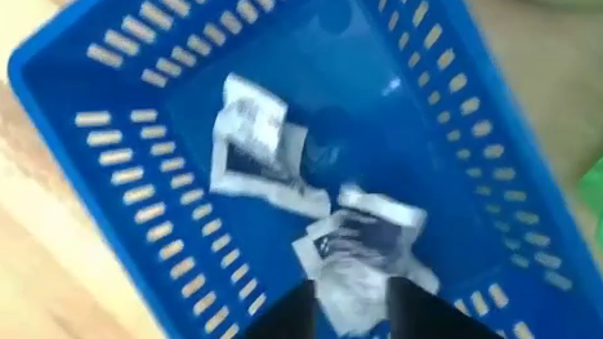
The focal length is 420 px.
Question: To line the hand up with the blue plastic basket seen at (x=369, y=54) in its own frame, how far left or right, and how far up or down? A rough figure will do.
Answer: Move 0.01 m to the right and 0.06 m up.

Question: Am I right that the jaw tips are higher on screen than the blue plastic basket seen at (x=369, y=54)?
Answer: No.

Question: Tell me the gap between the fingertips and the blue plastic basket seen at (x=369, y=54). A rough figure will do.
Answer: Distance is 0.09 m.

